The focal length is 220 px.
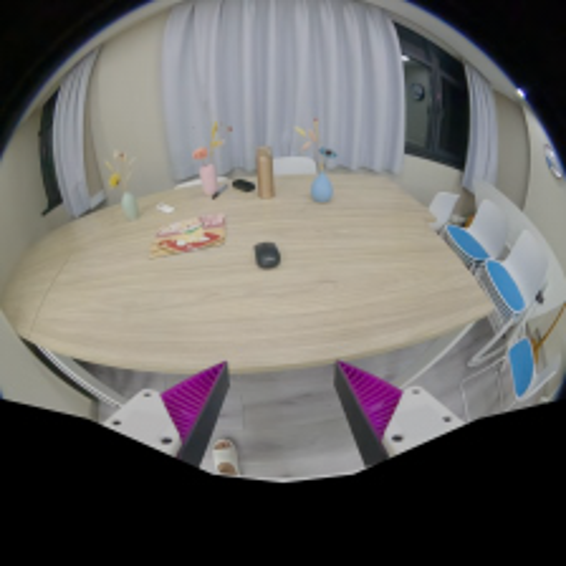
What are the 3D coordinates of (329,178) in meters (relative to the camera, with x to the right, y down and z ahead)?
(0.243, -0.547, 1.056)

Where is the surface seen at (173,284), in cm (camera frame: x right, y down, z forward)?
(-27.8, 0.5, 50.9)

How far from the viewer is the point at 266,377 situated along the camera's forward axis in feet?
3.667

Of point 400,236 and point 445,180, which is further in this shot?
point 445,180

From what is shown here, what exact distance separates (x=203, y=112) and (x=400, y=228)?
1.329m

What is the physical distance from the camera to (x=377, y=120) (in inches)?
44.77

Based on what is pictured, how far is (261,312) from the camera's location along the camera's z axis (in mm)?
453

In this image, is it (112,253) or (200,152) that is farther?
(200,152)

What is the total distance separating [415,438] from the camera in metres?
0.057

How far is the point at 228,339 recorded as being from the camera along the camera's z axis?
0.404 metres

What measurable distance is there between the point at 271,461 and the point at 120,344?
0.876 meters

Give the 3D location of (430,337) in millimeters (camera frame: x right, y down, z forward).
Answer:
(330, 123, 404)

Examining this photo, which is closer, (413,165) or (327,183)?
(327,183)

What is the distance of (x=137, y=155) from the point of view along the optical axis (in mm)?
1128

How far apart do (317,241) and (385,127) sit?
52.12 inches

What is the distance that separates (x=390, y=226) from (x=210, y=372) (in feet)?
2.534

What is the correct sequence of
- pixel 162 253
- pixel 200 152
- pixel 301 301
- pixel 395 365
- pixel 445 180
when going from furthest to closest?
pixel 445 180 > pixel 395 365 > pixel 200 152 > pixel 162 253 > pixel 301 301

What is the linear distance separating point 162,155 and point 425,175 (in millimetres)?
2216

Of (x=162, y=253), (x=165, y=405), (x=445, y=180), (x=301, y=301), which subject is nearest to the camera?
(x=165, y=405)

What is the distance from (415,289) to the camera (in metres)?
0.496

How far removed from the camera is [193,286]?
1.650 feet

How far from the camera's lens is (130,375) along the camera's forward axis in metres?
1.007

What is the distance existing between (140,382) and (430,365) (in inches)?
58.33
